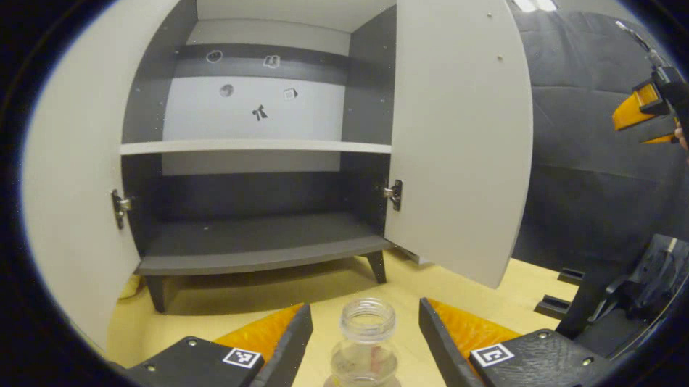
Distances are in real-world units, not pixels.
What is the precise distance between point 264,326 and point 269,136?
56.0 centimetres

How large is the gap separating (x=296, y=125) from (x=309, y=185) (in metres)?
0.193

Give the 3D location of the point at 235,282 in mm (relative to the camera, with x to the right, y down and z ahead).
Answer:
(-252, 230, 454)

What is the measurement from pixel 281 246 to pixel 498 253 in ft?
1.169

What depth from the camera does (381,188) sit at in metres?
0.464

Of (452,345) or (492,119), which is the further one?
(492,119)

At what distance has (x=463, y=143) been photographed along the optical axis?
0.282 m

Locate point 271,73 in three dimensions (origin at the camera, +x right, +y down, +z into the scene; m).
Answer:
(-0.205, -0.368, 0.533)

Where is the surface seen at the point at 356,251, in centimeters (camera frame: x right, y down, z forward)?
(2.1, 12.0, 40.8)

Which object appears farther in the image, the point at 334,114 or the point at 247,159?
the point at 334,114

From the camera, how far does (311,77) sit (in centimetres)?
58.1

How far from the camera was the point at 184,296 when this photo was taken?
36.3 centimetres

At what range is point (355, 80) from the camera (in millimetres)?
575

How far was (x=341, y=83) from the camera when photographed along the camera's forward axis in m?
0.621

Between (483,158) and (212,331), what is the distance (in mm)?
534

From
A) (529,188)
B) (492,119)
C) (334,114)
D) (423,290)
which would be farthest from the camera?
(529,188)

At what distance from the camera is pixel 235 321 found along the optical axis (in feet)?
1.094

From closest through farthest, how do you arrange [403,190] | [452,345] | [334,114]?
1. [452,345]
2. [403,190]
3. [334,114]

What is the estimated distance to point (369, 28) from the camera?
0.496m

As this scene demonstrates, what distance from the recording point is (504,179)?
0.764 ft

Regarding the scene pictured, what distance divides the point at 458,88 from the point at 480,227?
22.8 centimetres

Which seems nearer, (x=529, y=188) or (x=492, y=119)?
(x=492, y=119)

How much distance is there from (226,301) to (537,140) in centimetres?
137.6
